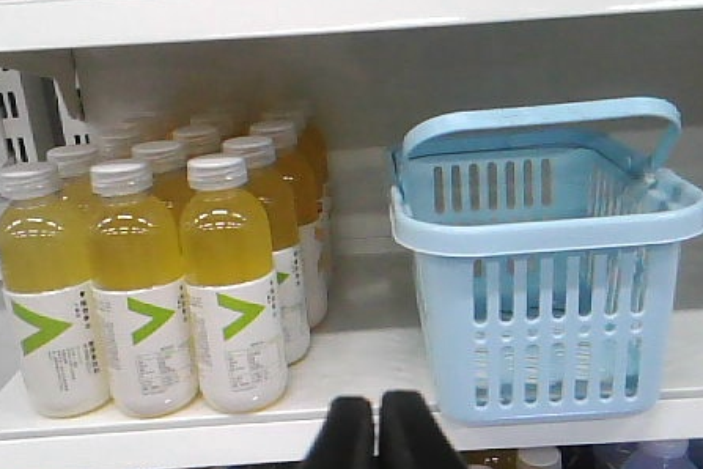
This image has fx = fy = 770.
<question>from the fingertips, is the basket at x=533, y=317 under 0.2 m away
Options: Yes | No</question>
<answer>No</answer>
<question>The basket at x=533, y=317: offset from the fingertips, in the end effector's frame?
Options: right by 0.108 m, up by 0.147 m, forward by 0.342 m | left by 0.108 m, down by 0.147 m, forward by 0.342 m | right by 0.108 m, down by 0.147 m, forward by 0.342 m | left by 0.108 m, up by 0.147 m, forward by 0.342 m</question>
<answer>right by 0.108 m, down by 0.147 m, forward by 0.342 m</answer>
